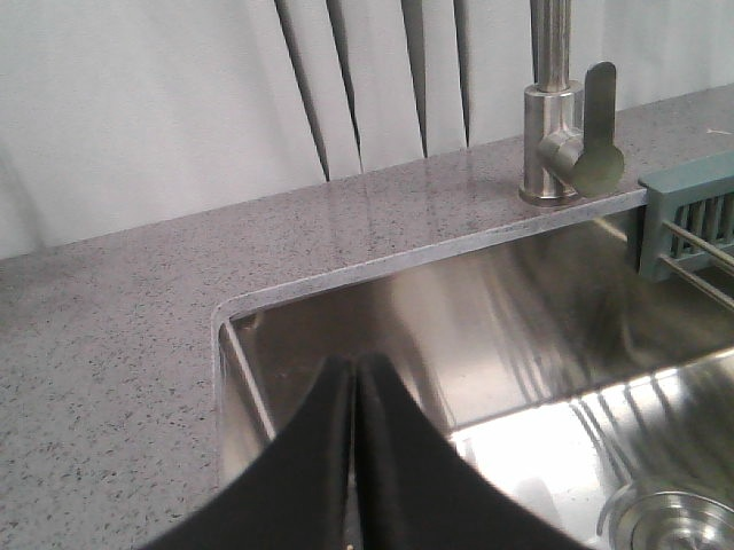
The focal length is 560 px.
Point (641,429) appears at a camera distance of 50.8 centimetres.
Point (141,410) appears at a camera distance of 34.6 centimetres.
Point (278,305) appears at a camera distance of 44.4 centimetres.
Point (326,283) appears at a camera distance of 44.9 centimetres.
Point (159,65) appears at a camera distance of 51.8 centimetres.
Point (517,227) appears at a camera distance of 46.5 centimetres.
